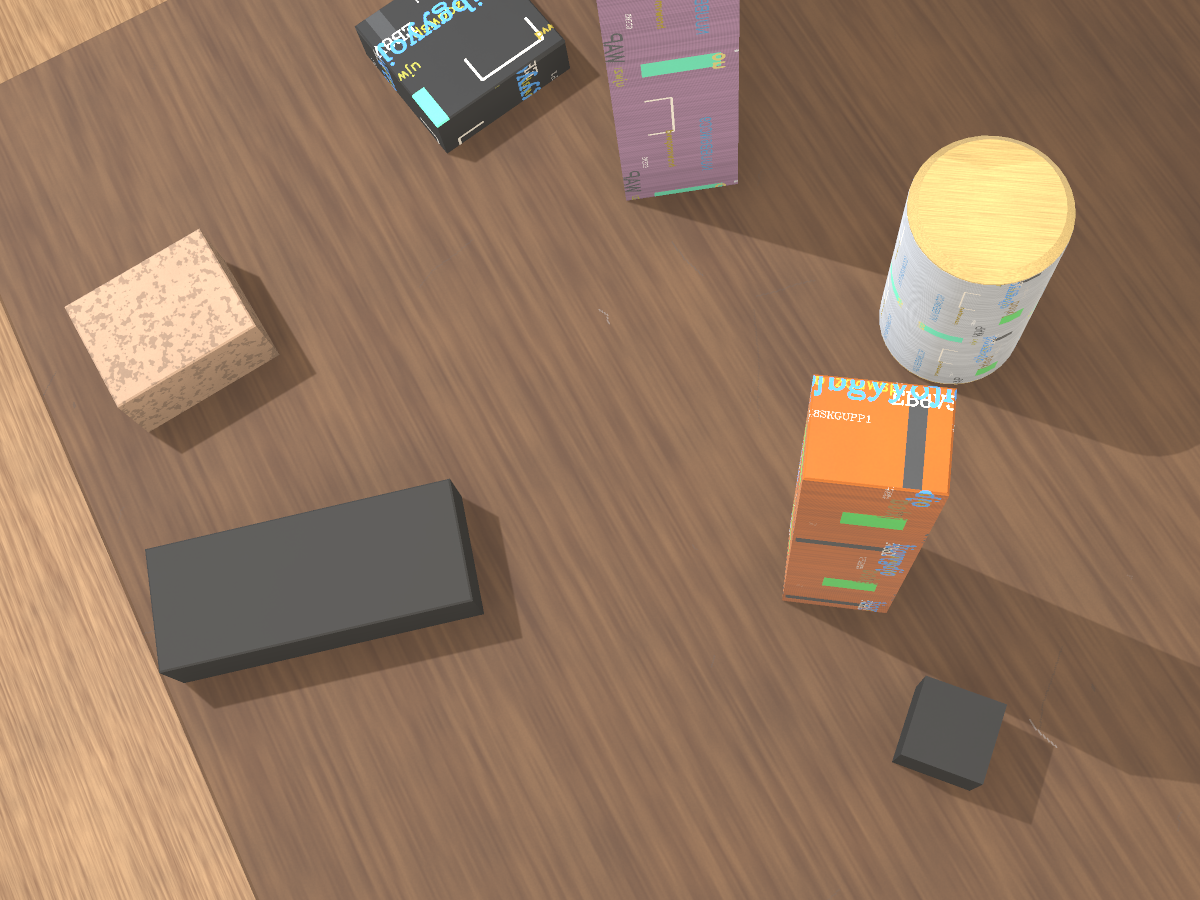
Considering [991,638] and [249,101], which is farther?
[249,101]

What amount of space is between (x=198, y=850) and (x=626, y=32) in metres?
1.002

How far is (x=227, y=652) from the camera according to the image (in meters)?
0.631

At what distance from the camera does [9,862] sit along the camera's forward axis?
1.340 metres

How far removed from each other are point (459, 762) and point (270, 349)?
22.1 cm

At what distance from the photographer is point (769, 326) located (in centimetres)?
69.0

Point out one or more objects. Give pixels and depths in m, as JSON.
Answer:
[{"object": "can", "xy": [973, 256], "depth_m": 0.560}, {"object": "cube", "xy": [949, 733], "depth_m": 0.591}]

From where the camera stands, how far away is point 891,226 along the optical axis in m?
0.700

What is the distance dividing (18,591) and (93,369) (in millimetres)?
798

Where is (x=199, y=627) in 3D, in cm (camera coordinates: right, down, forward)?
(-17.9, 7.9, 63.6)

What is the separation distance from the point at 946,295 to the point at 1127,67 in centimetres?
22.2

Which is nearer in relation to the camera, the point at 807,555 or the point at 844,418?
the point at 844,418

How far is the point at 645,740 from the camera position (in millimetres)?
635

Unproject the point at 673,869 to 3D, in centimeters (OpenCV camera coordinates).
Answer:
(3.2, 18.2, 61.8)

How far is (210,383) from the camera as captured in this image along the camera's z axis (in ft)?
2.276

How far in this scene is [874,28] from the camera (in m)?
0.734

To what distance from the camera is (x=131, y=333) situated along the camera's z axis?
67.6 cm

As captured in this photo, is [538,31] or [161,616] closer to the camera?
[161,616]
